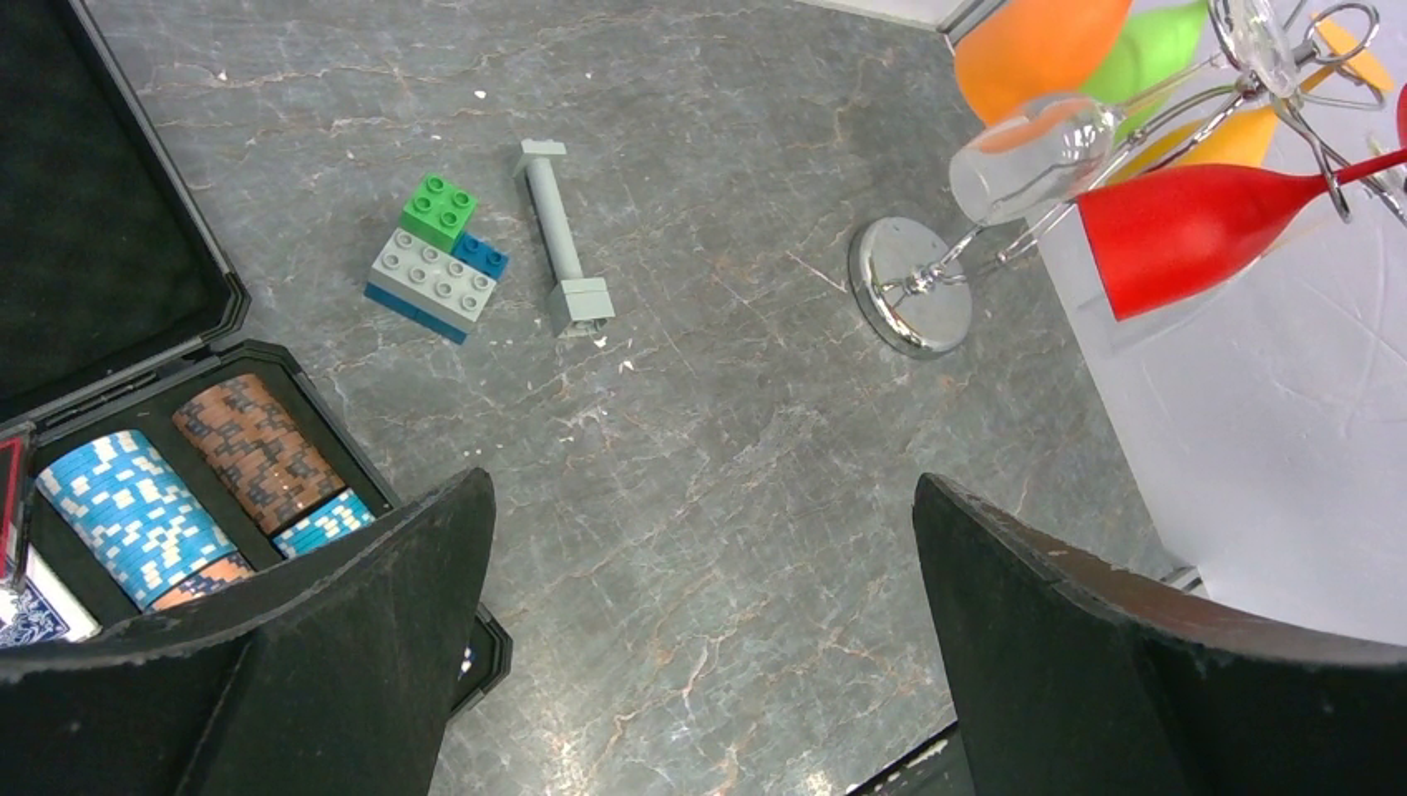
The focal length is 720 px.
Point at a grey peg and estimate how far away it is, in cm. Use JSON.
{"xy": [578, 302], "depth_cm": 46.9}
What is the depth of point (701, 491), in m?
0.510
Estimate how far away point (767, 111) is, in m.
0.676
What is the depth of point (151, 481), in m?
0.296
